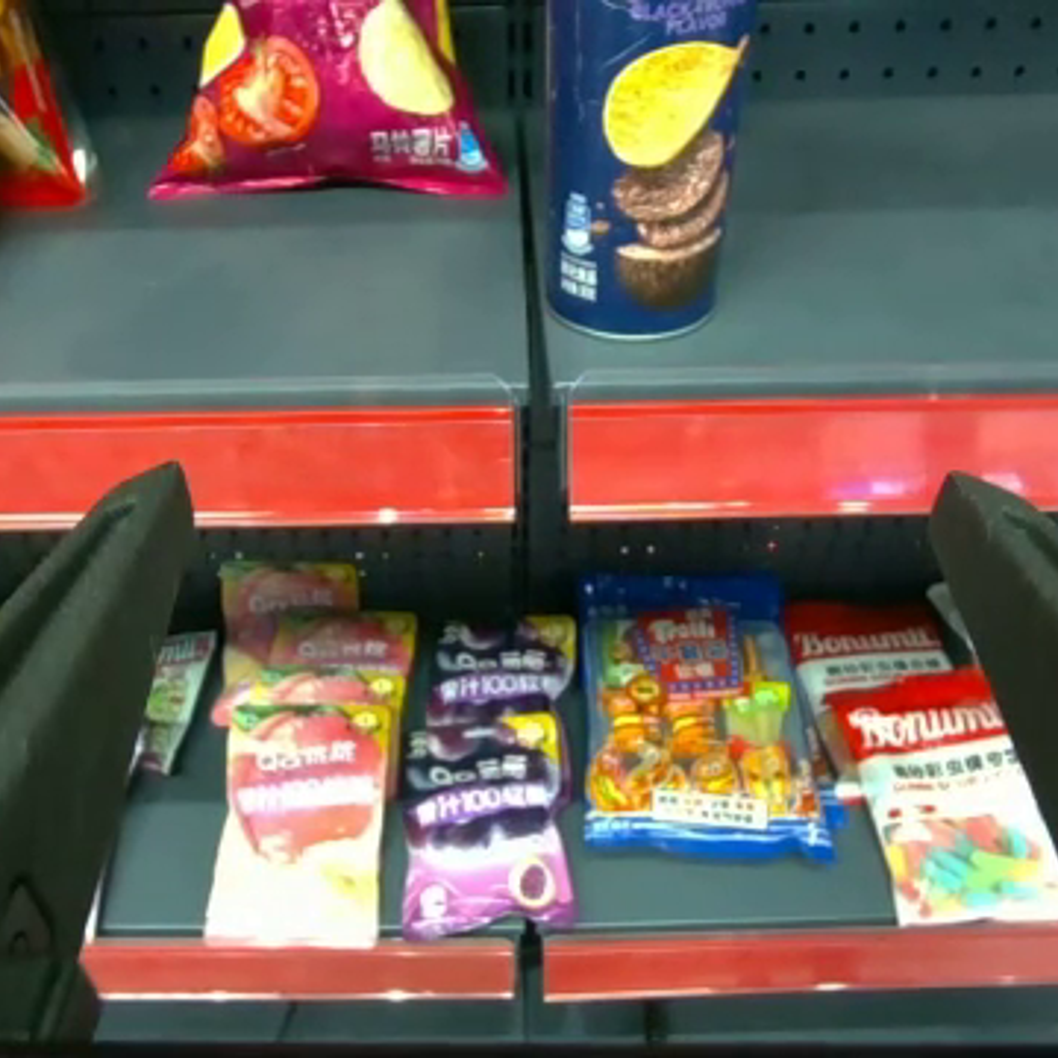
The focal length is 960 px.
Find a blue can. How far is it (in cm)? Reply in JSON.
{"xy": [645, 54], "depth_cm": 28.7}
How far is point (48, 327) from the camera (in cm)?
36.8
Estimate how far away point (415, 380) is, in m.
0.325
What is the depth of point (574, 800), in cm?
67.0
